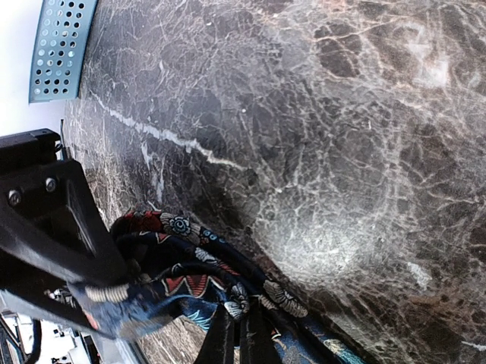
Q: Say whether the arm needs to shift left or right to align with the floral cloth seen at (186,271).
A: Left
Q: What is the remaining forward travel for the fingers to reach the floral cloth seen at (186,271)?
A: Approx. 0.008 metres
